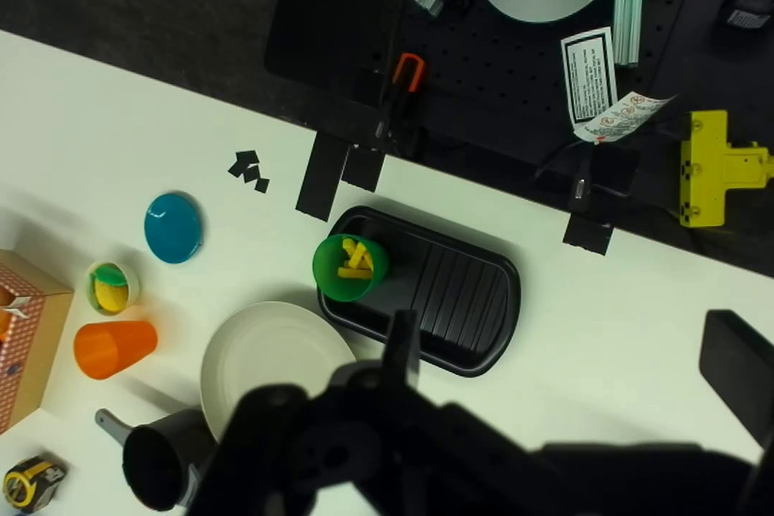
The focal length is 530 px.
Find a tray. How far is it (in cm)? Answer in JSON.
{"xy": [465, 294], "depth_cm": 63.7}
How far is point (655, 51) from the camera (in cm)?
51.5
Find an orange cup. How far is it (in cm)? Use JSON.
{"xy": [113, 349], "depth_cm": 70.1}
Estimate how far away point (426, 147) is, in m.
0.67
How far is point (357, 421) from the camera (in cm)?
10.7
